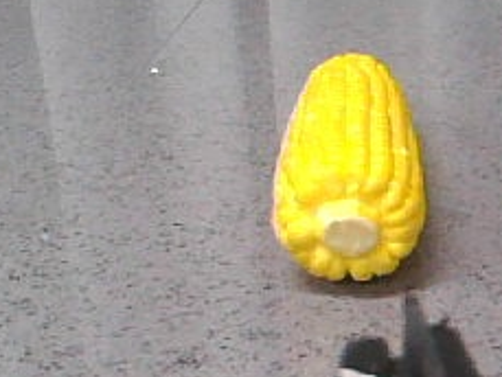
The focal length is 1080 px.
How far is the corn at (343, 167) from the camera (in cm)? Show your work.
True size ≈ 4.8 cm
Endpoints: (277, 167), (419, 167)
Apparent size = 419 - 277 = 142 px
Distance from the camera = focal length · true size / apparent size = 1080 · 4.8 / 142 = 36.5 cm
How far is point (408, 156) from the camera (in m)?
0.362
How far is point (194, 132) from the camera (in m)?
0.495
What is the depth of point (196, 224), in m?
0.403
